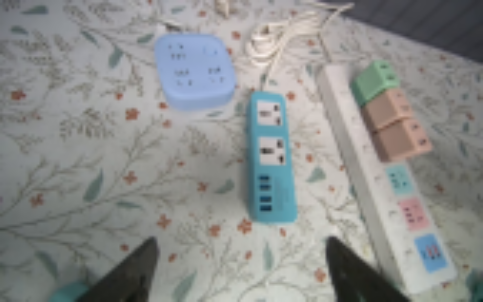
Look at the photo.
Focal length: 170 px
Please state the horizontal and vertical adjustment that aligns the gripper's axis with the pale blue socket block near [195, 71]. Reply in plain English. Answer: 5.8 cm left and 7.5 cm up should do it.
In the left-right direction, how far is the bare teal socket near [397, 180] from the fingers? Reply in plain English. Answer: Around 21.2 cm right.
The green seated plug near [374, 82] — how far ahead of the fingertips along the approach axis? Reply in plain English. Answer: Looks like 18.0 cm.
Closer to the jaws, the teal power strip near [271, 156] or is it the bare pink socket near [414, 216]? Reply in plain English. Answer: That would be the teal power strip.
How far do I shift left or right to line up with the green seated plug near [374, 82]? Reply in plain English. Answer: Around 18.3 cm right.
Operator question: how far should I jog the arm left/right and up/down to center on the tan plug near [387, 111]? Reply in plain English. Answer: The move is 18.9 cm right and 3.3 cm up.
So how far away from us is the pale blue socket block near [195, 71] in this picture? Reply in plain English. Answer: Close to 22.0 cm.
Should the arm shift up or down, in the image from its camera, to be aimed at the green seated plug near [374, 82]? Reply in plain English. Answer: Direction: up.
